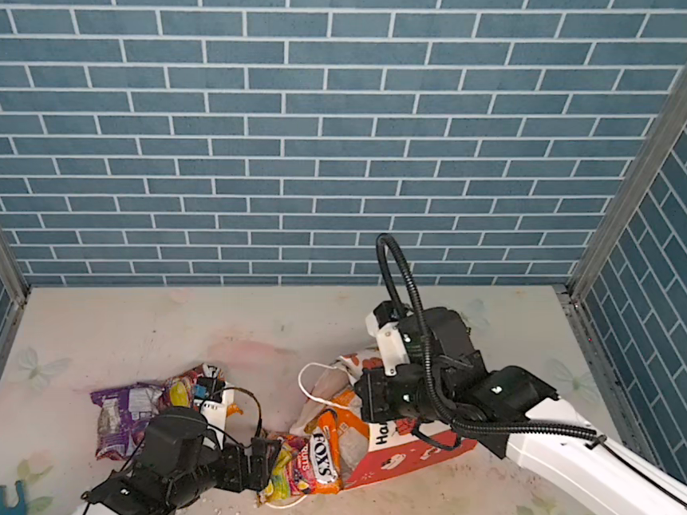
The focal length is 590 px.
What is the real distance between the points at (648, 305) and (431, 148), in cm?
48.2
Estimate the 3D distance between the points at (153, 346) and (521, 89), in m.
0.792
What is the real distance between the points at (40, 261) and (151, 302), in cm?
25.2
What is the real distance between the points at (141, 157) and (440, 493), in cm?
77.2
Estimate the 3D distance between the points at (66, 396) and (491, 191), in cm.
88.3
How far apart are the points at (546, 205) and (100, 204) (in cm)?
85.7
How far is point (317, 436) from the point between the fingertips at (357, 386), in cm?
15.4
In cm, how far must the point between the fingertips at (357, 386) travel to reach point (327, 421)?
16.1
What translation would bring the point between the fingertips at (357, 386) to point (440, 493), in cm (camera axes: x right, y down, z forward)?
15.3, 18.2, 12.7
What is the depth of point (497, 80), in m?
0.940
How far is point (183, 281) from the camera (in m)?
1.274
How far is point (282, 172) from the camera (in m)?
1.072
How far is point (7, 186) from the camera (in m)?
1.104
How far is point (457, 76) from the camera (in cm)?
93.6
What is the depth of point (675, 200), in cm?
99.0
